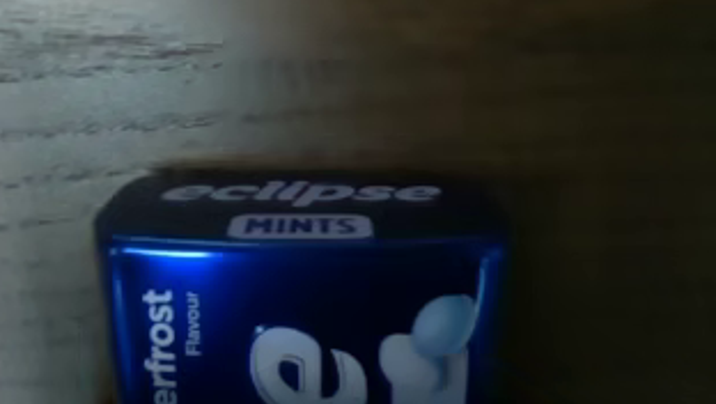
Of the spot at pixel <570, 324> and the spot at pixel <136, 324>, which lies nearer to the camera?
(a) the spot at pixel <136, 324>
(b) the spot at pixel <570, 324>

(a) the spot at pixel <136, 324>

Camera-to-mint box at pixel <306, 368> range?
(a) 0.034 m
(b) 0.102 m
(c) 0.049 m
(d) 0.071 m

(d) 0.071 m

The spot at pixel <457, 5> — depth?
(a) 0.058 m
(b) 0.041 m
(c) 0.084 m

(c) 0.084 m

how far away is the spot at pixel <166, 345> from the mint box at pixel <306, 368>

0.013 m

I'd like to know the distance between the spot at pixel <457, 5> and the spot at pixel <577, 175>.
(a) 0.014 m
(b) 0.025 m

(b) 0.025 m

